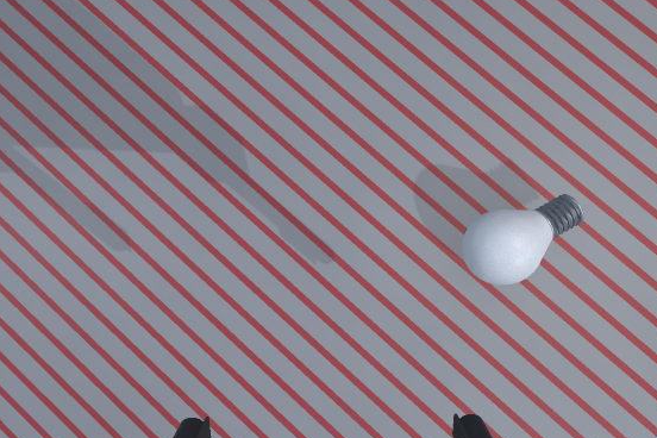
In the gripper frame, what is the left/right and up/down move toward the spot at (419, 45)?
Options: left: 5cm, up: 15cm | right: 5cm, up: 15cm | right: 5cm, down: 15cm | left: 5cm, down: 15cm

right: 5cm, up: 15cm

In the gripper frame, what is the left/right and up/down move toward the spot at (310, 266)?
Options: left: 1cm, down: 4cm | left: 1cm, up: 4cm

left: 1cm, up: 4cm

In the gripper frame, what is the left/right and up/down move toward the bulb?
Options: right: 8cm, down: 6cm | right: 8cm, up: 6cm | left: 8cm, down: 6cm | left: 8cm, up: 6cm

right: 8cm, up: 6cm

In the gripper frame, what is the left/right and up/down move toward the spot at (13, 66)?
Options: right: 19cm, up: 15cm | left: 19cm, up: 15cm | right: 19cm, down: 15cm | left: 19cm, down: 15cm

left: 19cm, up: 15cm

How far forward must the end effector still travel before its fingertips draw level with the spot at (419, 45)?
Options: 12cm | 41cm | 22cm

12cm

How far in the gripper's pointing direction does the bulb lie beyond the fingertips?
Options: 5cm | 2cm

5cm

